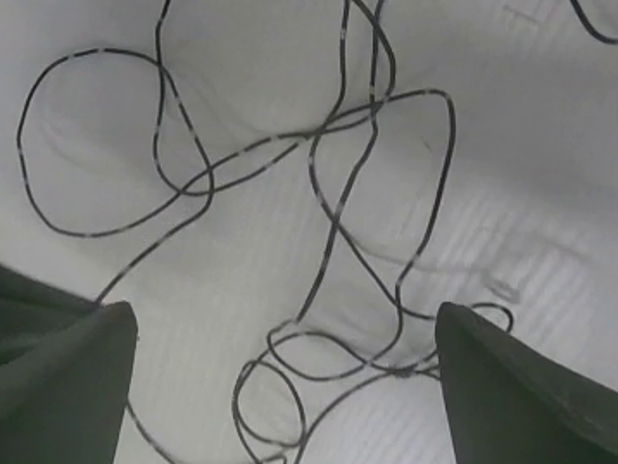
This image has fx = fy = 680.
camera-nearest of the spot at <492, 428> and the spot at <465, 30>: the spot at <492, 428>
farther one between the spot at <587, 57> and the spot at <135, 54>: the spot at <135, 54>
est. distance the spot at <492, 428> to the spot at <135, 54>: 17.4 centimetres
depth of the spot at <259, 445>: 25.9 centimetres
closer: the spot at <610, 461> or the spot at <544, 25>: the spot at <610, 461>
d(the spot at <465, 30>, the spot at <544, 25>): 2.0 centimetres
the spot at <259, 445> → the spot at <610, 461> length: 20.4 centimetres
